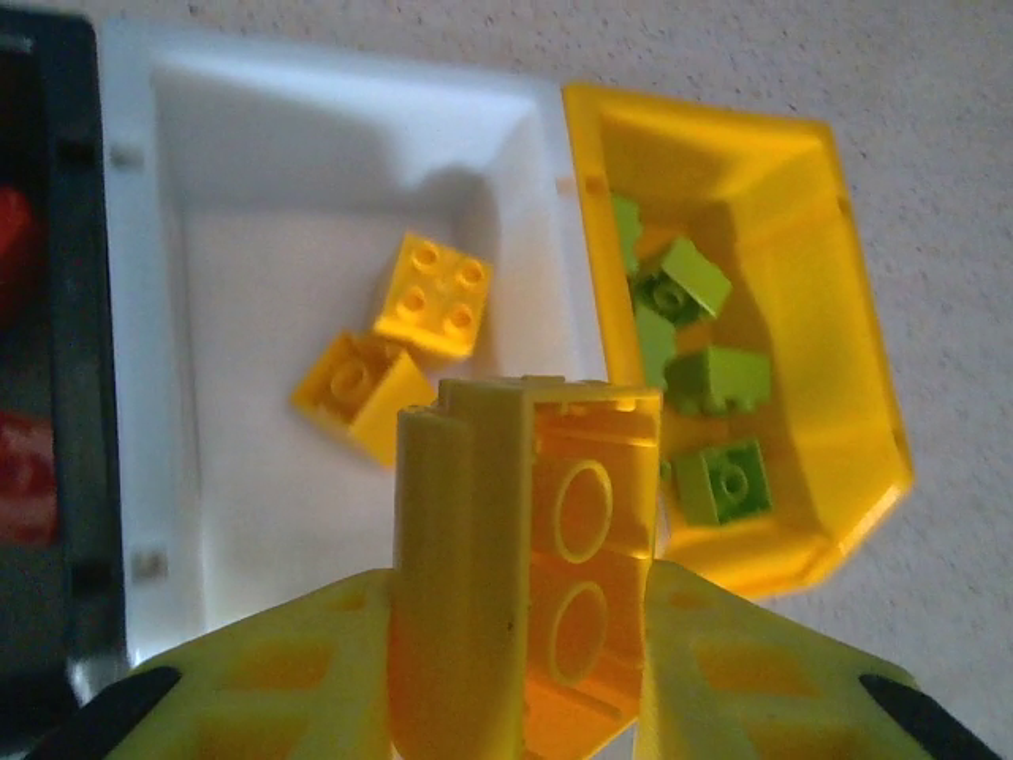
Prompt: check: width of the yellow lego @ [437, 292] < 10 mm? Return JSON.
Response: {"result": false}

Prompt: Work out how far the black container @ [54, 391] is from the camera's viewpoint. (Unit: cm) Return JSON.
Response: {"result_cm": 12.3}

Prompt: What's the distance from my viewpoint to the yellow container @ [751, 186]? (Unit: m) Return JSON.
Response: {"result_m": 0.259}

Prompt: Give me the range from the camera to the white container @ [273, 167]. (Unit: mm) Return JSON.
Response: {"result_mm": 192}

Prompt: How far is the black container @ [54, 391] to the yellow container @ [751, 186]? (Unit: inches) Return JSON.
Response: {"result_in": 9.9}

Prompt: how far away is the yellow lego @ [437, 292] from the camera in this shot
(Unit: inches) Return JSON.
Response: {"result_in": 7.8}

